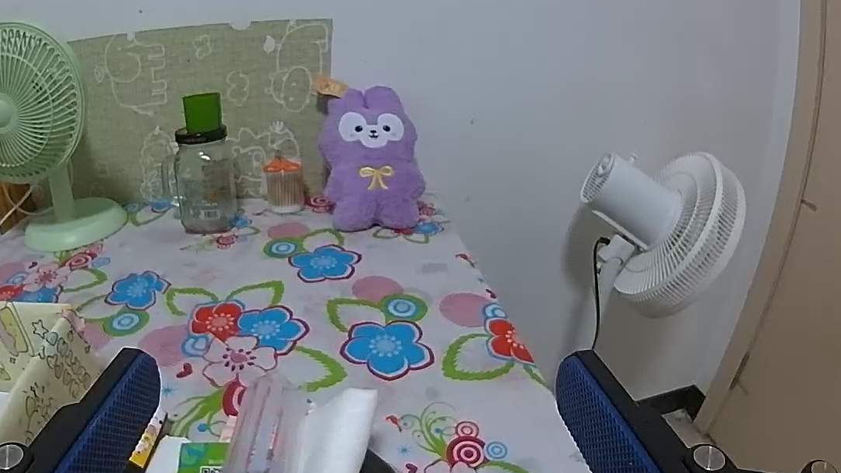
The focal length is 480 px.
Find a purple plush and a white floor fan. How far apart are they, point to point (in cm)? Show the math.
Purple plush: pixel (367, 142), depth ~ 64.8 cm
White floor fan: pixel (678, 222), depth ~ 62.1 cm
Gap in the image plane ~ 49.5 cm
Depth gap = 64.8 - 62.1 = 2.7 cm
Total distance = sqrt(gap in the image plane**2 + depth gap**2) = sqrt(49.5**2 + 2.7**2) = 49.6 cm
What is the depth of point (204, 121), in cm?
59.6
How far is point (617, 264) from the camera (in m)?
0.710
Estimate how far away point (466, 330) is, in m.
0.434
